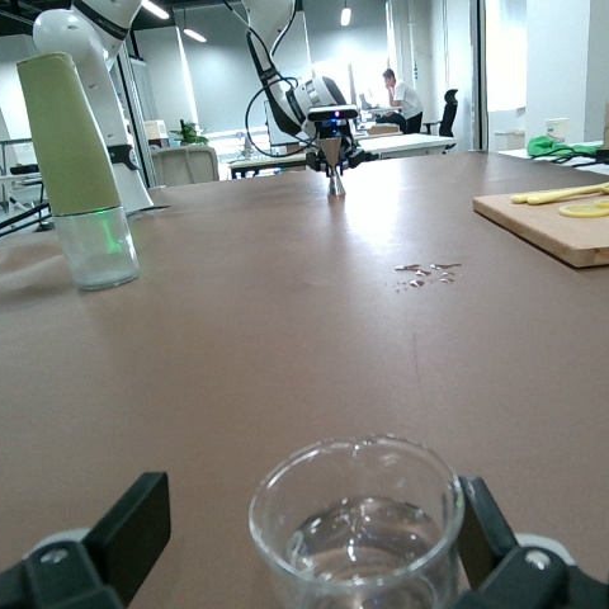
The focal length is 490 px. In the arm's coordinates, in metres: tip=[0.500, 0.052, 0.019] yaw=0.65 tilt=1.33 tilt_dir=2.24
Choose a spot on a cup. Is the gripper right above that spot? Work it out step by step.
Cup: at (355, 519)
Spot straight below the gripper: (326, 537)
Error right in the image ≈ 0.010 m
Error up in the image ≈ 0.007 m
Image right, in the arm's axes = (cos(yaw), sin(yaw)) = (cos(0.65), sin(0.65)) = (0.796, 0.605)
Image up, in the arm's axes = (-sin(yaw), cos(yaw)) = (-0.605, 0.796)
Move = error right × image right + error up × image up = 0.010 × (0.796, 0.605) + 0.007 × (-0.605, 0.796) = (0.004, 0.012) m
Goal = tip + move = (0.500, 0.052) + (0.004, 0.012) = (0.504, 0.064) m
Length of the move = √(0.004² + 0.012²) = 0.013 m
Lined up (within 0.02 m)? 0.013 < 0.02, so yes
